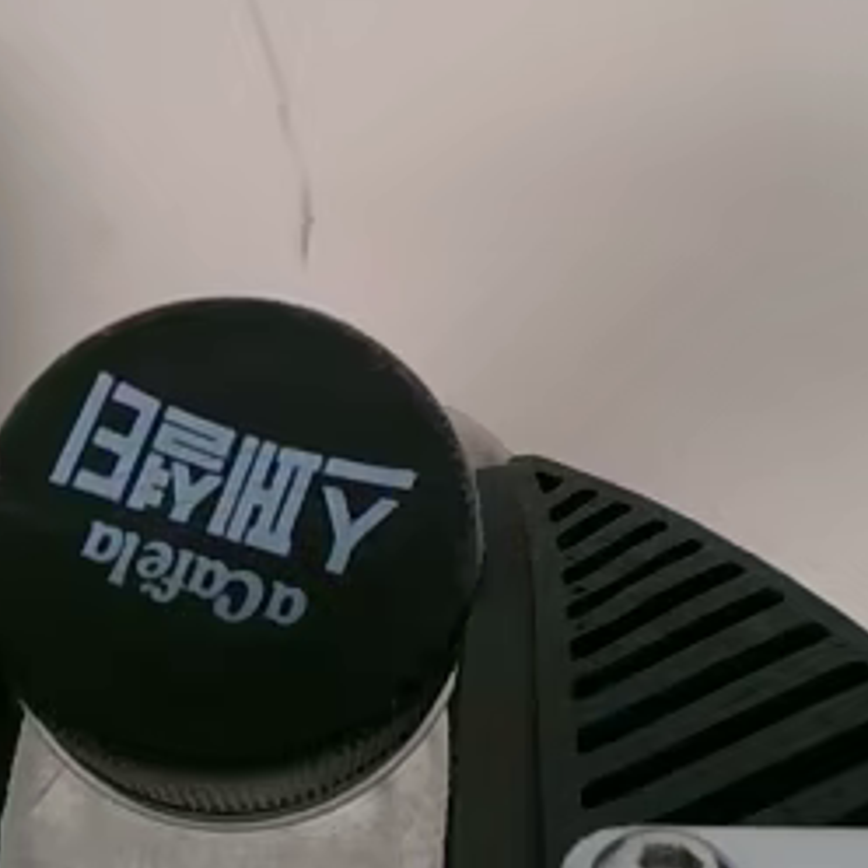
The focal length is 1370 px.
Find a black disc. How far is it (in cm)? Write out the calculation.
Pixel: (222, 516)
Endpoints: (225, 302), (225, 813)
Size in the image = 813 − 302 = 511 px
True size ≈ 4.0 cm
Depth = focal length × true size / size in the image = 1370 × 4.0 / 511 = 10.7 cm
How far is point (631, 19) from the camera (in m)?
0.412
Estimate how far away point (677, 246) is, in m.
0.386
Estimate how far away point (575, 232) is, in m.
0.386
